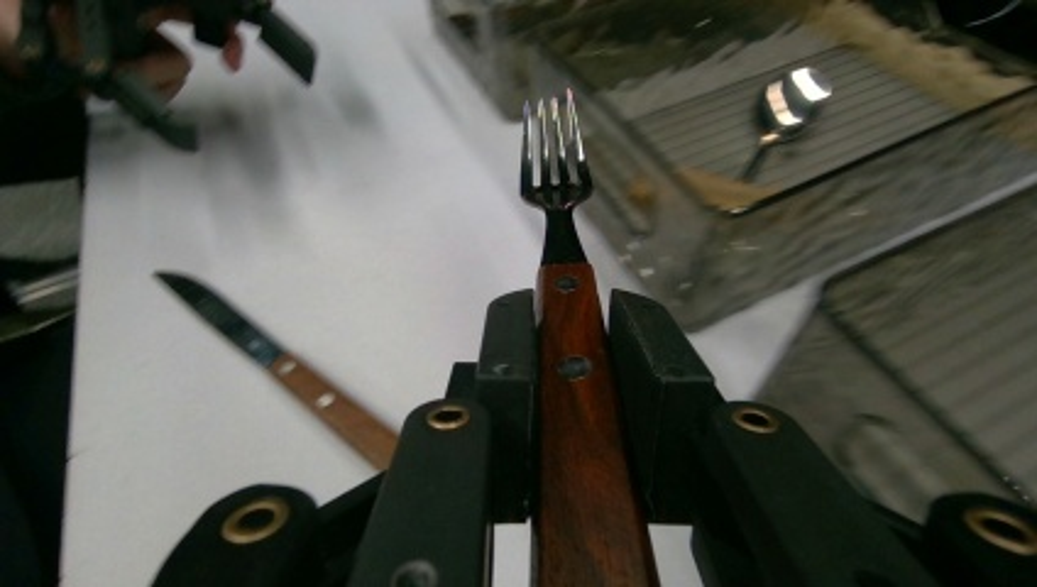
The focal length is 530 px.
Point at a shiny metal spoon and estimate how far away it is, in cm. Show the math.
Position in the image: (793, 96)
Endpoints: (759, 107), (794, 137)
Size in pixels = √((794 - 759)² + (137 - 107)²) = 46 px
True size ≈ 2.7 cm
Depth = focal length × true size / size in pixels = 530 × 2.7 / 46 = 31.1 cm
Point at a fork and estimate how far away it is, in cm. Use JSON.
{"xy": [593, 544], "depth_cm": 6.3}
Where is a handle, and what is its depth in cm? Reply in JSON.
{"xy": [341, 412], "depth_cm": 21.7}
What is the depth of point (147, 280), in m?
0.286
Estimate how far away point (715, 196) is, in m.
0.280
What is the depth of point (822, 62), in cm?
36.2
